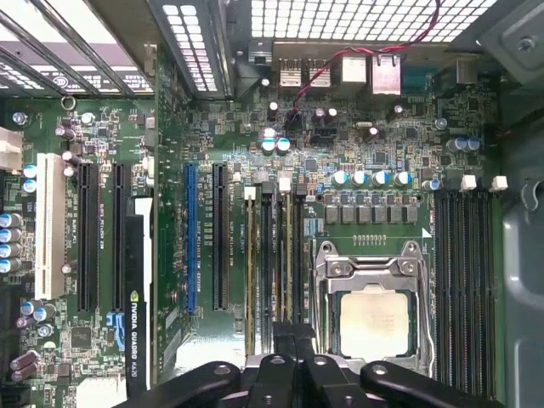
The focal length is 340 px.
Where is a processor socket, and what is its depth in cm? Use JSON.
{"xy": [373, 321], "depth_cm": 20.9}
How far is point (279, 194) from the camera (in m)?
0.208
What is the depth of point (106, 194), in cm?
21.1
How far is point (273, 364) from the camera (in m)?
0.109
